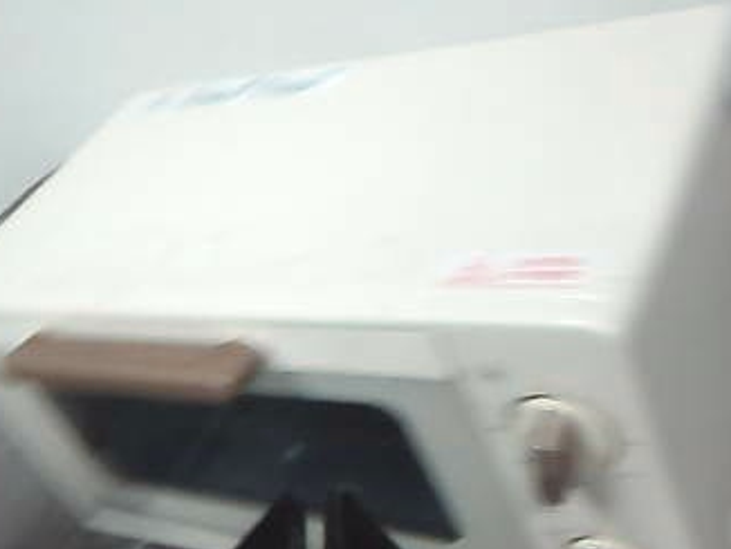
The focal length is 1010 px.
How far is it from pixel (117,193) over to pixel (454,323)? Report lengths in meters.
0.242 meters
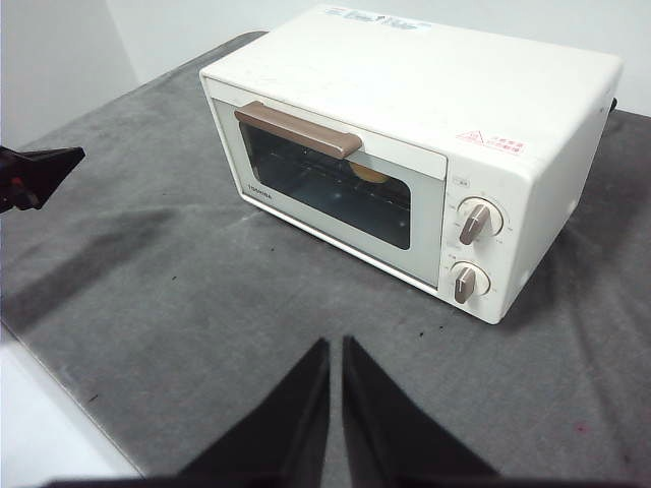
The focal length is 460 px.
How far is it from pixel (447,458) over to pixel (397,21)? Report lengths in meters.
0.534 meters
